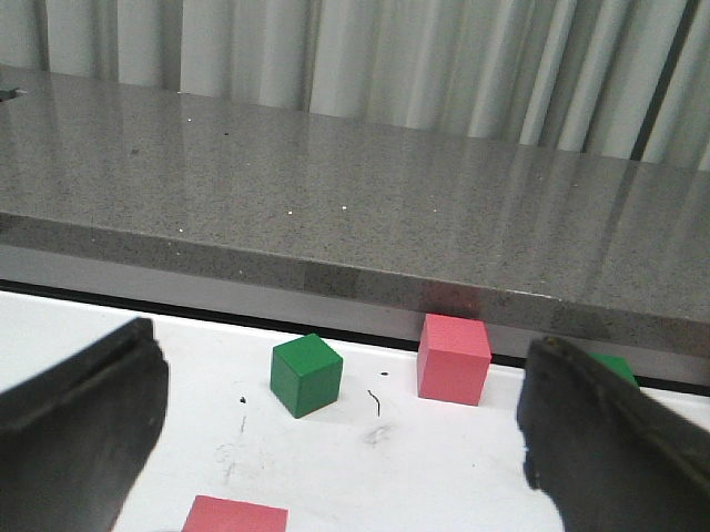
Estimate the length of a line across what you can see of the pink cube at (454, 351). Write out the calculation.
Physical size ≈ 8.2 cm
Endpoints: (447, 400), (460, 318)
Size in the image = √((460 − 447)² + (400 − 318)²) = 83 px
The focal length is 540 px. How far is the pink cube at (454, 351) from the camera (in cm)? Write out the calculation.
Depth = focal length × physical size ÷ size in the image = 540 × 8.2 ÷ 83 = 53.3 cm
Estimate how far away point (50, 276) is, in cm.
60.4
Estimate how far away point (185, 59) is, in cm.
110.8
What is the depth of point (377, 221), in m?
0.675
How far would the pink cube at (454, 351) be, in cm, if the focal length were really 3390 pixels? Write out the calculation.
Depth = focal length × physical size ÷ size in the image = 3390 × 8.2 ÷ 83 = 334.9 cm
